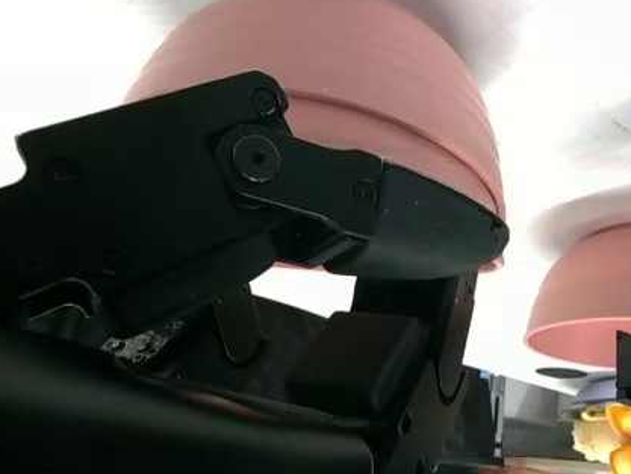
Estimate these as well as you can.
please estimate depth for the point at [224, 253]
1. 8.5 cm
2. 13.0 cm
1
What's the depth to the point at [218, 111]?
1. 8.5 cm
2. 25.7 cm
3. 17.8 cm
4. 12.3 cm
1
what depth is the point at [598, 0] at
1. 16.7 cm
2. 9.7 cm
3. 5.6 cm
1
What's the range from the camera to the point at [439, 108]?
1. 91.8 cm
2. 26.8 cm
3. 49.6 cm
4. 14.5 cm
4
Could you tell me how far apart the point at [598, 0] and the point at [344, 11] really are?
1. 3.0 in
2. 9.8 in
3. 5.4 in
1
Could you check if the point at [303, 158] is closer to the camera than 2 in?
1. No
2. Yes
1
